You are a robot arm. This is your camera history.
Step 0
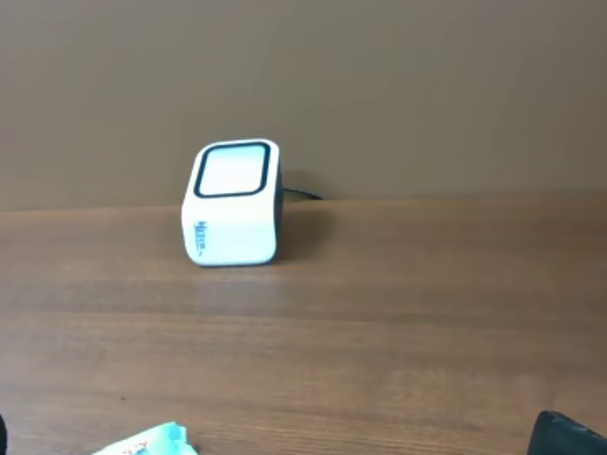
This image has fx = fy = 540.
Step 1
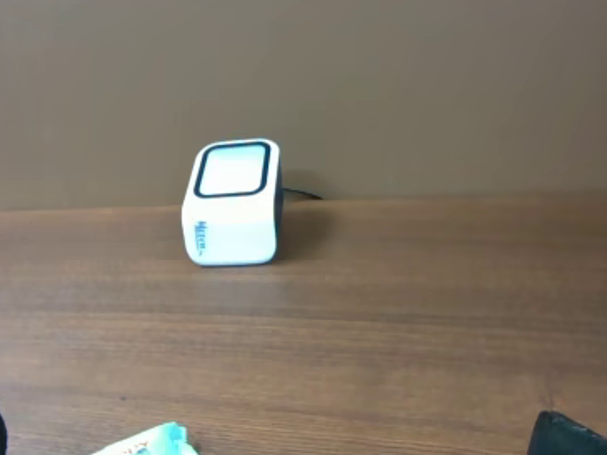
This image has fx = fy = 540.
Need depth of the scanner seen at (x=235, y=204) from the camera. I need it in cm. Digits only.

49.8

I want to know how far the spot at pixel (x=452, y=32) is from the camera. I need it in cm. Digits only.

53.3

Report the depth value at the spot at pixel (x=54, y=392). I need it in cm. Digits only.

37.6

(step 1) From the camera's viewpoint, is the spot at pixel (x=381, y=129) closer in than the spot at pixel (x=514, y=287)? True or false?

false

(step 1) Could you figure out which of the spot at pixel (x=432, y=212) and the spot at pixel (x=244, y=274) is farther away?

spot at pixel (x=432, y=212)

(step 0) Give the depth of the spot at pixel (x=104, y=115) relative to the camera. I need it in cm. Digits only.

63.1

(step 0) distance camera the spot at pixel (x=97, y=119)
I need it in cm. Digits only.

63.4

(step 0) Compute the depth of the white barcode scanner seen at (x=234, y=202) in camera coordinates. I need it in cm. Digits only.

50.0

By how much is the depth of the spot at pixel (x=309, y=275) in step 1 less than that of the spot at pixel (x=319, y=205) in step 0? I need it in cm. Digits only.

13.3

